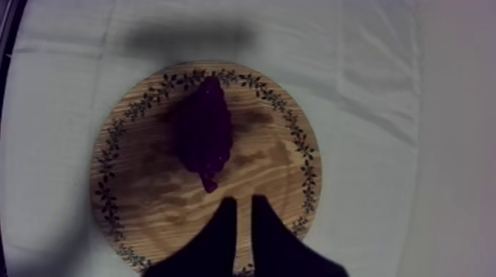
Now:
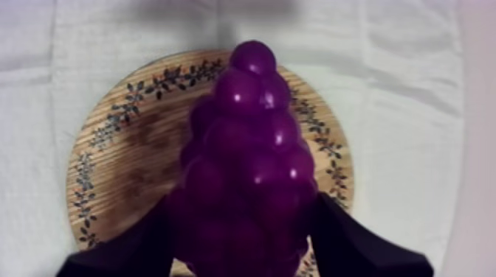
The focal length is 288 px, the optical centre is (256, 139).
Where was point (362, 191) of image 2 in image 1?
[327, 191]
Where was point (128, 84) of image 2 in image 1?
[165, 74]
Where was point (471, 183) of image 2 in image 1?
[422, 204]
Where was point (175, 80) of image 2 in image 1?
[199, 79]
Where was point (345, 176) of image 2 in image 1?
[315, 174]
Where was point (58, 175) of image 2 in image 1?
[89, 135]
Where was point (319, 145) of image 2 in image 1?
[297, 146]
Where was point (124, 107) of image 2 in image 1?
[158, 91]
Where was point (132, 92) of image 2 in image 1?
[166, 81]
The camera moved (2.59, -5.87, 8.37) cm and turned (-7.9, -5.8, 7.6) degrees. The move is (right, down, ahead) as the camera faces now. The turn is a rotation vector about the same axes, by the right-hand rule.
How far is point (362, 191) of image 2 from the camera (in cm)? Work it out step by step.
Same point in image 1: (327, 191)
Lens distortion: too large to triangulate
Depth ≈ 32.1 cm
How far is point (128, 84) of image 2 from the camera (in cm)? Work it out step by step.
Same point in image 1: (165, 74)
Lens distortion: too large to triangulate
Depth ≈ 23.5 cm
